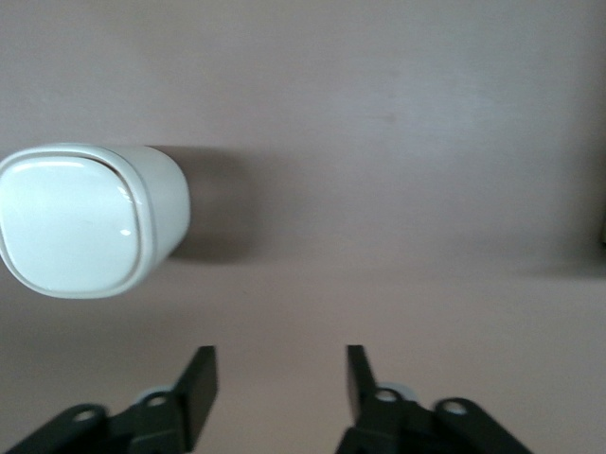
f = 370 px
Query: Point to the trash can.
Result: (84,218)
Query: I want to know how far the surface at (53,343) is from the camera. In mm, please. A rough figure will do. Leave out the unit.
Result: 477
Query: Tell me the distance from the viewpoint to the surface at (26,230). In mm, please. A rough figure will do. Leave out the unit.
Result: 297
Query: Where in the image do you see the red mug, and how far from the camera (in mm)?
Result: not in the image
